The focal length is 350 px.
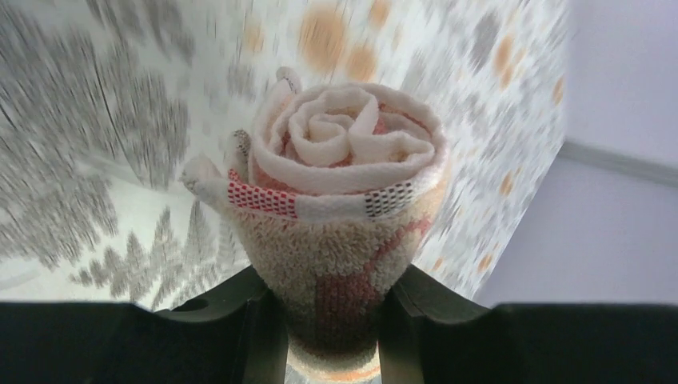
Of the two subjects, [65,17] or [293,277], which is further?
[65,17]

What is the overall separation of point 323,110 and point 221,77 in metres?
0.111

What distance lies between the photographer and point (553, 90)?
605mm

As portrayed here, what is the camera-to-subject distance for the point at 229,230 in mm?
218

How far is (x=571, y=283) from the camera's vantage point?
0.751 m

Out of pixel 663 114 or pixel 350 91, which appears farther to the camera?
pixel 663 114

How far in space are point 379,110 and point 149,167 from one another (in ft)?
0.429

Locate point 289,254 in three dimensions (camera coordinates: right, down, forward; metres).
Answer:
(-0.012, 0.013, 0.078)

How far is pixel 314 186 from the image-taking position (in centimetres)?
7.4

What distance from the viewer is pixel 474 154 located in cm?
45.5

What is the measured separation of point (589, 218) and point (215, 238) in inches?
34.16

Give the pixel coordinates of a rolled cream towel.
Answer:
(344, 160)

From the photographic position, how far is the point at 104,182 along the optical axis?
157 millimetres

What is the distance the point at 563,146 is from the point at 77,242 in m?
0.987

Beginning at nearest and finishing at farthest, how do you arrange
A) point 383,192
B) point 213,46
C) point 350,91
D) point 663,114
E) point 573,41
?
point 383,192 → point 350,91 → point 213,46 → point 573,41 → point 663,114

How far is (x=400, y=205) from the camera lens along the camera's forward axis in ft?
0.239

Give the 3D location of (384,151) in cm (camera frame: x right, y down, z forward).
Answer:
(1.0, -1.0, 7.9)

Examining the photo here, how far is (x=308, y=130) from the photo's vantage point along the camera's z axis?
3.39 inches
